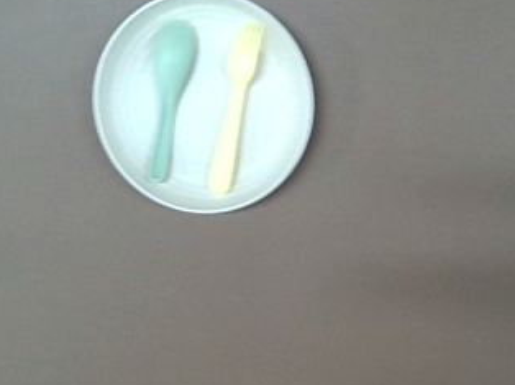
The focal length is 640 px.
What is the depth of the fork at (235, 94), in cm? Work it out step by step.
Real span: about 15.9 cm
Edge pixels: (218, 194), (249, 23)
Apparent span = sqrt((249 - 218)^2 + (194 - 23)^2) = 174 px
Distance = focal length * real span / apparent span = 640 * 15.9 / 174 = 58.5 cm
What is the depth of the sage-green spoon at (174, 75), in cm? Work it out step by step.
Real span: about 11.7 cm
Edge pixels: (172, 150), (176, 22)
Apparent span = sqrt((176 - 172)^2 + (150 - 22)^2) = 128 px
Distance = focal length * real span / apparent span = 640 * 11.7 / 128 = 58.5 cm
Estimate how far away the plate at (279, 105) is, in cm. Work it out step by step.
Real span: about 20.4 cm
Edge pixels: (94, 101), (314, 101)
Apparent span = 314 - 94 = 220 px
Distance = focal length * real span / apparent span = 640 * 20.4 / 220 = 59.3 cm
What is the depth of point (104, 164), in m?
0.612
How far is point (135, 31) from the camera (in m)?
0.582
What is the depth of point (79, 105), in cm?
60.3
